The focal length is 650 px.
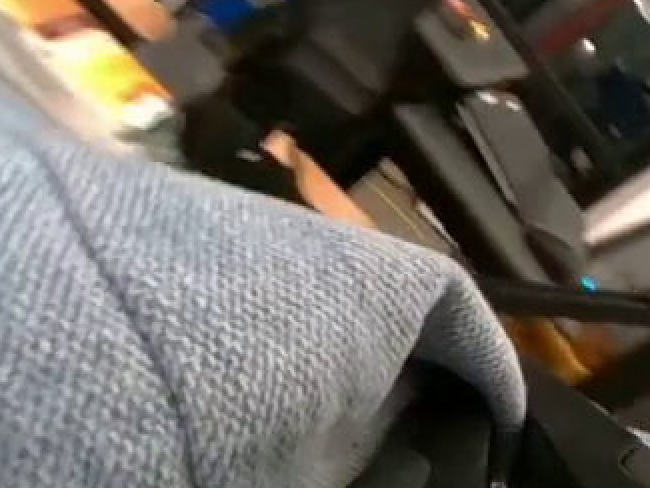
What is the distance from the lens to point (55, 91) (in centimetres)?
38.4

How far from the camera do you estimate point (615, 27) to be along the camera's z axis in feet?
10.604

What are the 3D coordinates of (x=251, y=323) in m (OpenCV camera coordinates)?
(-0.008, 0.008, 0.070)

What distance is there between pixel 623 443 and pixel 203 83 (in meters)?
0.500

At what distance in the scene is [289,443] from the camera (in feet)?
0.227

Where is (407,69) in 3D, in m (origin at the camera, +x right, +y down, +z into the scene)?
(0.099, -0.207, 0.772)

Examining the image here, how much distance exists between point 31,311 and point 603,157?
134.95 inches

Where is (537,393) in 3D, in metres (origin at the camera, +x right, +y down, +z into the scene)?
(0.029, 0.020, 0.085)

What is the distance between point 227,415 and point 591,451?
39 mm

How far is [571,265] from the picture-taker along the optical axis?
2.754 feet

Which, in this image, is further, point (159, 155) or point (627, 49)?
point (627, 49)

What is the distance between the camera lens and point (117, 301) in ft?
0.226

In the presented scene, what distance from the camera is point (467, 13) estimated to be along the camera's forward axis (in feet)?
3.078

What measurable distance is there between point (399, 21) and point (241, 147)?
140 mm

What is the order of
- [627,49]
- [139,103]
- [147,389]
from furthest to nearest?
[627,49] → [139,103] → [147,389]

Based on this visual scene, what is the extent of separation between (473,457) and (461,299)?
2.1cm

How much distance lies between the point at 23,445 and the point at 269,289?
2.7 cm

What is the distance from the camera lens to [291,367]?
6.9cm

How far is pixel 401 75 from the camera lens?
777 mm

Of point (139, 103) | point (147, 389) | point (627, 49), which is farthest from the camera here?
point (627, 49)

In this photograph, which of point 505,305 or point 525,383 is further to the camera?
point 505,305

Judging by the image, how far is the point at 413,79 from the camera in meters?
0.775
